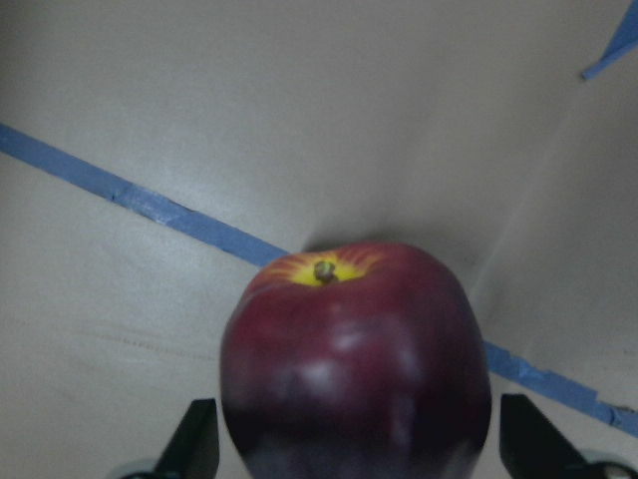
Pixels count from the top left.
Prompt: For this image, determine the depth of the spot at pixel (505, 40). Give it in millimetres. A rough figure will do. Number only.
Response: 150

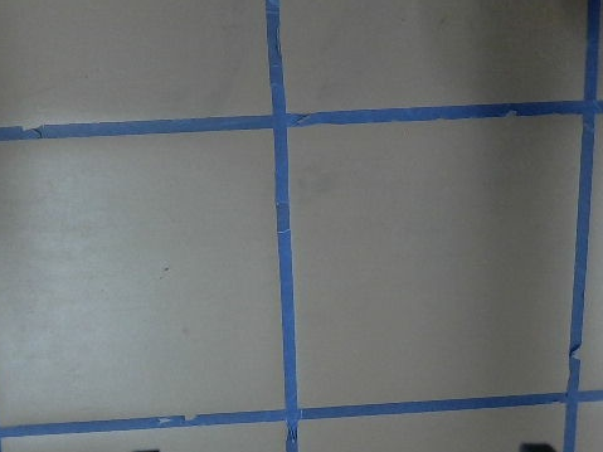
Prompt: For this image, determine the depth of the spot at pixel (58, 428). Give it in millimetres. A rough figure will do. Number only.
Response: 472

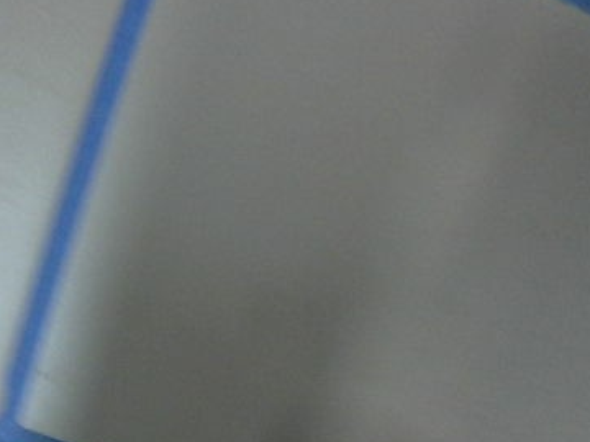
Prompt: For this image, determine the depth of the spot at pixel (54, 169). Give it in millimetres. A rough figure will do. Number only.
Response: 297

